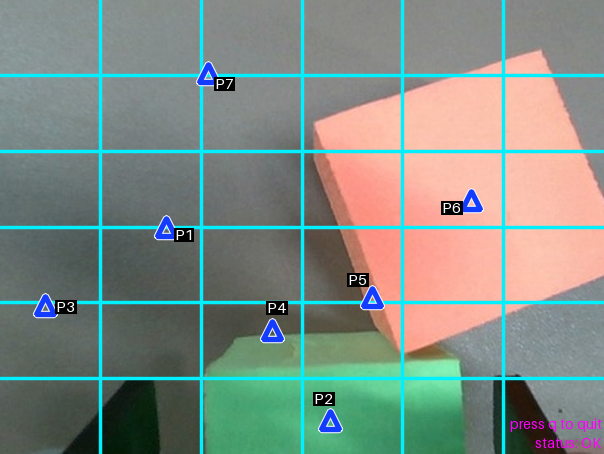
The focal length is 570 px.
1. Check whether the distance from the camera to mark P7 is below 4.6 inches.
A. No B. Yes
A
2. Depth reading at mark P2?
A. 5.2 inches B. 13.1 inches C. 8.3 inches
A
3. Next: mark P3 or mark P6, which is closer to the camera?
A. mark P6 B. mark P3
A
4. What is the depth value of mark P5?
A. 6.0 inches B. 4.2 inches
A
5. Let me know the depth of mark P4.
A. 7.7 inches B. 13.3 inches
A
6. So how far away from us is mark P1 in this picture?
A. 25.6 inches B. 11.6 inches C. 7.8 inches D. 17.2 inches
C
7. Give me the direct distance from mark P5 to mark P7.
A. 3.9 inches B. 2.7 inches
A
